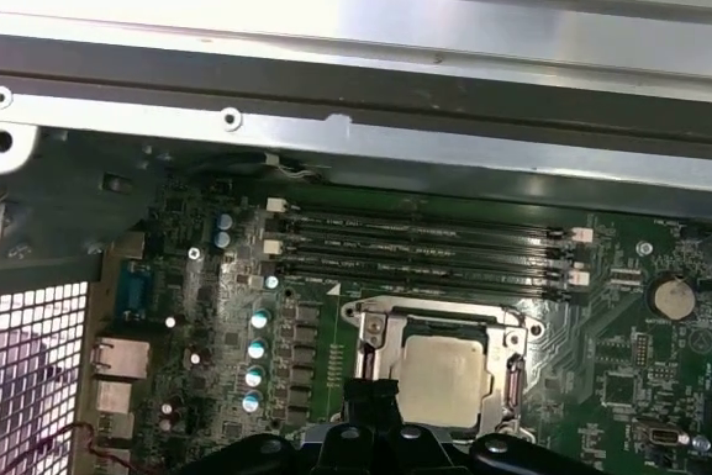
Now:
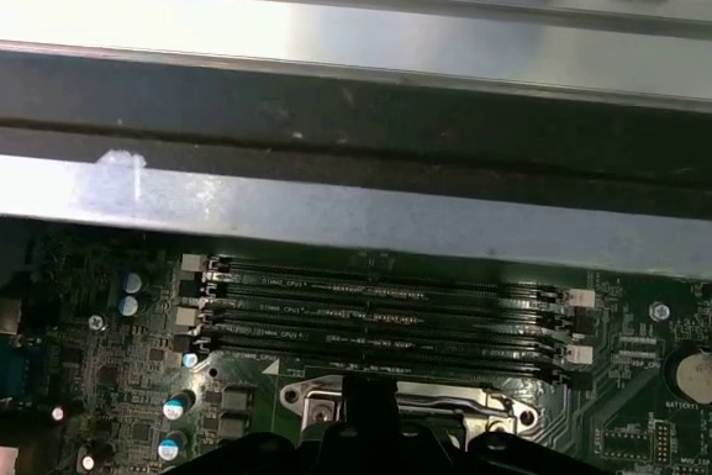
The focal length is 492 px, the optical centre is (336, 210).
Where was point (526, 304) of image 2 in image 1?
[537, 241]
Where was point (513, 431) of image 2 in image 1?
[525, 339]
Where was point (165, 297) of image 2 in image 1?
[249, 234]
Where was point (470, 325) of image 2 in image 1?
[493, 257]
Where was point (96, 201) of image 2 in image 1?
[323, 141]
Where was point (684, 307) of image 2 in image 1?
[664, 246]
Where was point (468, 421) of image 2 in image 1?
[490, 330]
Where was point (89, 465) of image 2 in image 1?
[195, 361]
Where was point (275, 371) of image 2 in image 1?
[337, 293]
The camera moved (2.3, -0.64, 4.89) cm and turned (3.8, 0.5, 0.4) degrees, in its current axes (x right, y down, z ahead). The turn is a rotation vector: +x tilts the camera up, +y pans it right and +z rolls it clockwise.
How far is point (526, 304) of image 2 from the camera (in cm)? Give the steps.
Same point in image 1: (537, 241)
Lens distortion: small
With the camera's turn undone = (537, 241) rotated by (-3.8, -0.5, -0.4) degrees = (534, 272)
Shift in y = 272 - 304 = -32 px
Pixels from centre = 272 - 210 = 62 px
Depth = (focal length · move down - pixels from centre · move ahead) / shift = (492 · (-0.64) - 62 · 4.89) / (-32) = (-314.88 - 303.18) / (-32) = -618.06 / (-32) = 19.3 cm
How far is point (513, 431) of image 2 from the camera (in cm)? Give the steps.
Same point in image 1: (525, 339)
Lens distortion: small
With the camera's turn undone = (525, 339) rotated by (-3.8, -0.5, -0.4) degrees = (525, 373)
Shift in y = 373 - 431 = -58 px
Pixels from centre = 373 - 210 = 163 px
Depth = (focal length · move down - pixels from centre · move ahead) / shift = (492 · (-0.64) - 163 · 4.89) / (-58) = (-314.88 - 797.07) / (-58) = -1111.95 / (-58) = 19.2 cm
